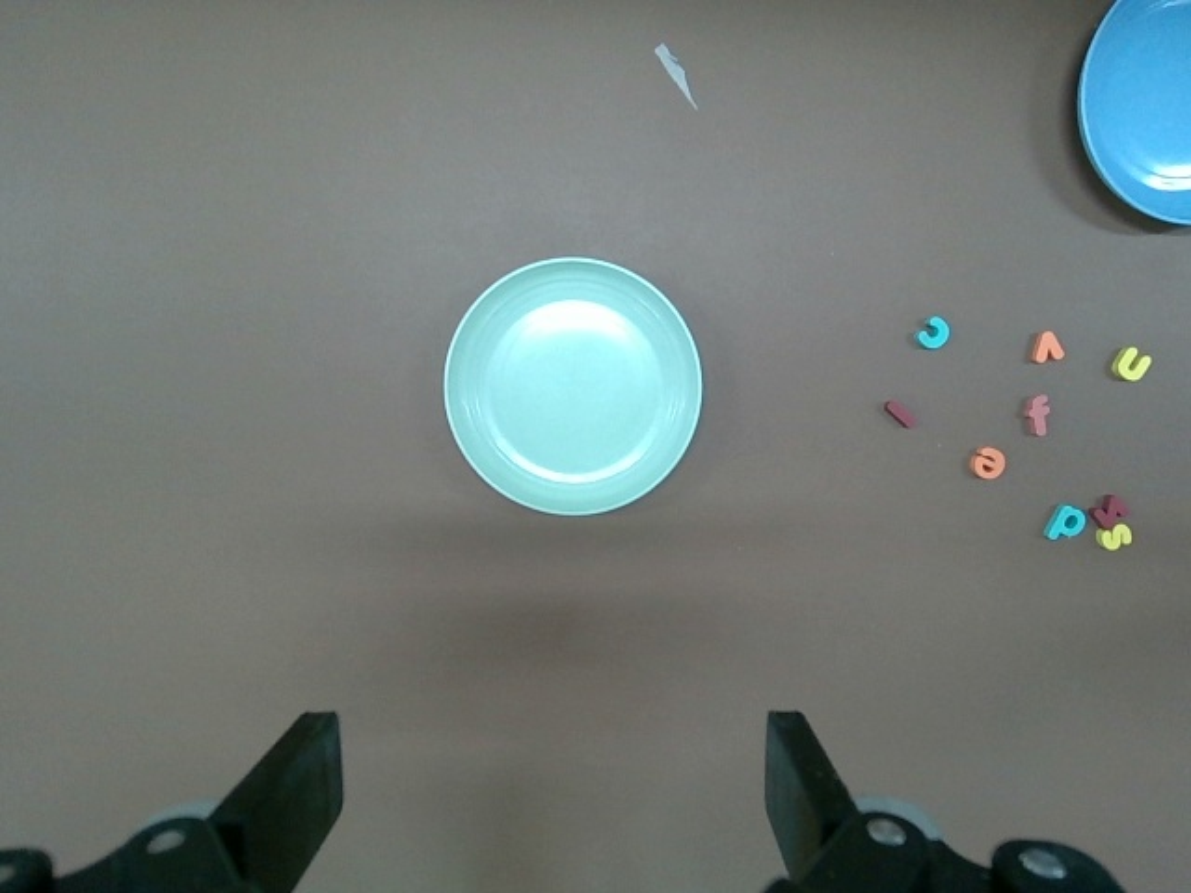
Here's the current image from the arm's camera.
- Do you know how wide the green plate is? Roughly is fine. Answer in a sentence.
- It's about 20 cm across.
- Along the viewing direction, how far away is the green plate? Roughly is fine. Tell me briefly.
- About 57 cm from the camera.
